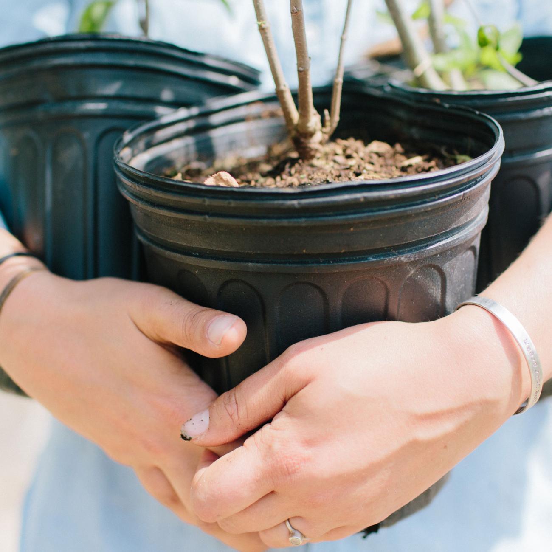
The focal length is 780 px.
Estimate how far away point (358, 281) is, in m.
0.359
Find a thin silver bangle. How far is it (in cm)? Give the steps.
Pixel: (520, 342)
Edges: (486, 297), (539, 397)
Apparent size = √((539 − 486)² + (397 − 297)²) = 113 px
Actual size ≈ 5.3 cm
Depth = focal length × actual size / apparent size = 780 × 5.3 / 113 = 36.6 cm
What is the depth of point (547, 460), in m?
0.535
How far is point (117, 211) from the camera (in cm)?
47.3
